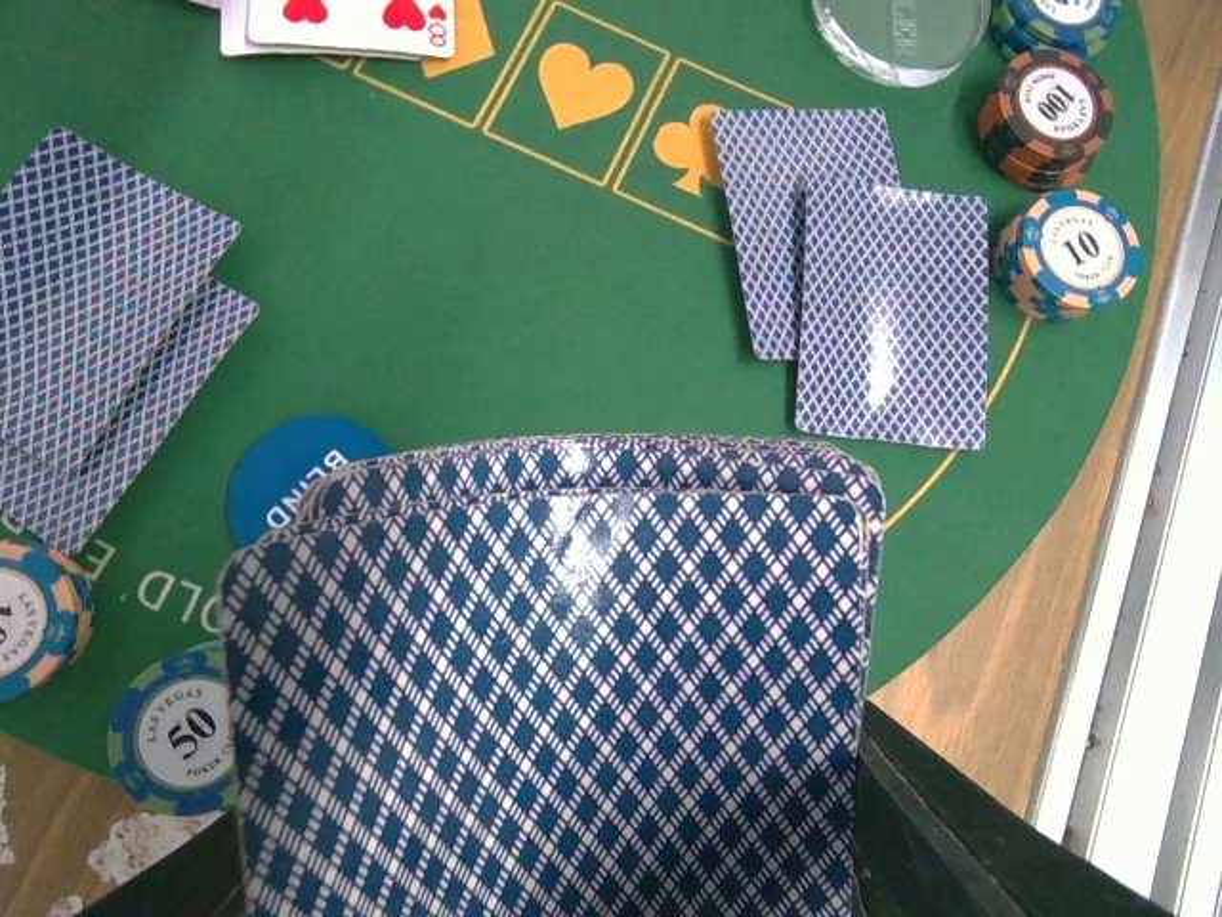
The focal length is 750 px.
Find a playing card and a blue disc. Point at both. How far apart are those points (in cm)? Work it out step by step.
Playing card: at (892, 367), depth ≈ 23.1 cm
Blue disc: at (302, 449), depth ≈ 21.1 cm
Gap in the image plane ≈ 17.6 cm
Depth gap = 23.1 − 21.1 = 2.0 cm
Total distance = √(gap in the image plane² + depth gap²) = √(17.6² + 2.0²) = 17.7 cm
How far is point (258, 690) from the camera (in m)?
0.06
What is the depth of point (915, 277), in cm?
23.6
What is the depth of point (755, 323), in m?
0.23
